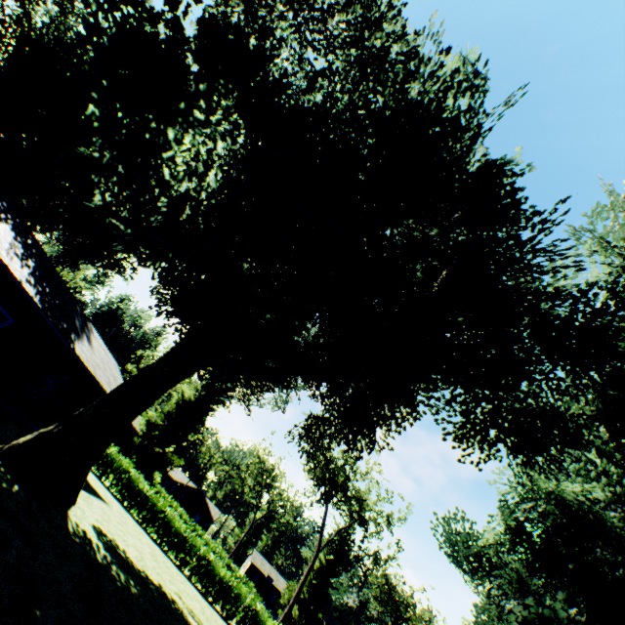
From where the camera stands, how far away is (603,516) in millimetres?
17703

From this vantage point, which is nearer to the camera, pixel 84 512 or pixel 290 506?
pixel 84 512

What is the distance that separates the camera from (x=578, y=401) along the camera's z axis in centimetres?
1258

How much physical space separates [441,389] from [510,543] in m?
16.4

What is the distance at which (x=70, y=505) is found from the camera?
1199cm

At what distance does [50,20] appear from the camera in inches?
939

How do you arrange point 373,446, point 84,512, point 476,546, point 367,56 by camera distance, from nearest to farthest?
1. point 84,512
2. point 367,56
3. point 373,446
4. point 476,546

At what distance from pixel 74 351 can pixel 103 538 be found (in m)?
8.10

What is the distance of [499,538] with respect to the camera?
22.3 meters

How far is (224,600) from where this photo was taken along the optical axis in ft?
69.1

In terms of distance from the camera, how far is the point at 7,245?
38.5 ft

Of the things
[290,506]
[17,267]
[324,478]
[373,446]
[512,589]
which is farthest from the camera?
[290,506]

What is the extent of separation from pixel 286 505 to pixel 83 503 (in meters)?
60.5

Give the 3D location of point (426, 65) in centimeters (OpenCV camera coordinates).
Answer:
(459, -994, 1260)

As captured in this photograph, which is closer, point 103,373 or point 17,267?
point 17,267

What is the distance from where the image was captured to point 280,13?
12266 mm

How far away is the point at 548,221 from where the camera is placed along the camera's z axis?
14016mm

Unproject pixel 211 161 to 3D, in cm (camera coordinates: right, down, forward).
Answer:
(-401, -599, 1240)

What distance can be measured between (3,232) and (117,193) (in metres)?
4.57

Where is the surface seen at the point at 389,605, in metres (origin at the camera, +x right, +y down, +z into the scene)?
(14.66, 56.11, 59.75)

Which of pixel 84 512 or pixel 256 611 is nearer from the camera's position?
pixel 84 512

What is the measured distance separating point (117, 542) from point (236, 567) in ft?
125

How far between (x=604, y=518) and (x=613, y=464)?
394 cm
